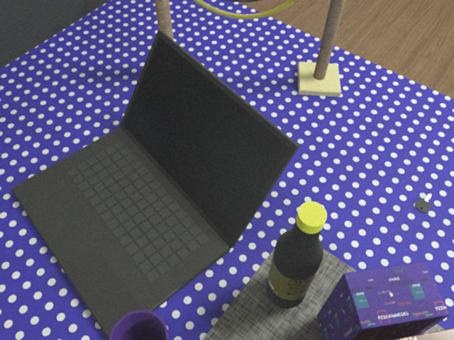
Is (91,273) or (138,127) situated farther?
(138,127)

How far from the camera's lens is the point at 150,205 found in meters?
0.702

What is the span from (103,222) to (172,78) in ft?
0.861

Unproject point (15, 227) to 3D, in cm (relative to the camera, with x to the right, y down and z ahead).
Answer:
(-34.8, 9.5, 68.9)

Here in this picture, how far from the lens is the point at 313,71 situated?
891 mm

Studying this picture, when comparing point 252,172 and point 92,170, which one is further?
point 92,170

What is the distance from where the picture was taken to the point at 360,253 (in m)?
0.668

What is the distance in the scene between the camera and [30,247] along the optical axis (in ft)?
2.194

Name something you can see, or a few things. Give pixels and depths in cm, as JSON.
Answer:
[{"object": "box", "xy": [382, 304], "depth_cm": 45.5}, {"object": "laptop", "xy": [157, 188], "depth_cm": 72.1}]

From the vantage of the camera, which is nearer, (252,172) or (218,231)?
(252,172)

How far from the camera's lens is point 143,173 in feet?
2.422

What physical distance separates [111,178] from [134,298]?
22.1 centimetres

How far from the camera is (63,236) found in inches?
26.29

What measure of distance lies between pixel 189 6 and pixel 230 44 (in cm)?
17.7

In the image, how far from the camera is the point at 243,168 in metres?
0.627

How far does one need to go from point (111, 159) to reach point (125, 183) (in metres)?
0.063

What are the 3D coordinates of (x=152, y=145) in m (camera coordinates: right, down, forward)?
(-0.132, -0.044, 0.746)

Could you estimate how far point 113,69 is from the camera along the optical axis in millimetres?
912
